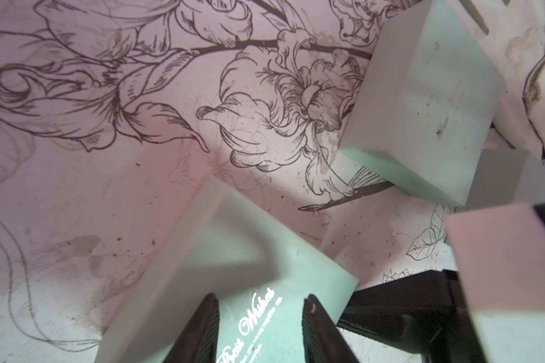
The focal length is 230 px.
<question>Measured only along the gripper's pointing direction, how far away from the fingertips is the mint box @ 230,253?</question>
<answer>About 1.1 centimeters.</answer>
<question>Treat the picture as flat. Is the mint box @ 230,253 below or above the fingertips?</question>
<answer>Above.</answer>
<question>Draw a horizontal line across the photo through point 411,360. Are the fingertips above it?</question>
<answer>Yes.</answer>
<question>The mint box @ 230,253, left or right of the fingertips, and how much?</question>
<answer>1.3 centimeters to the left.</answer>
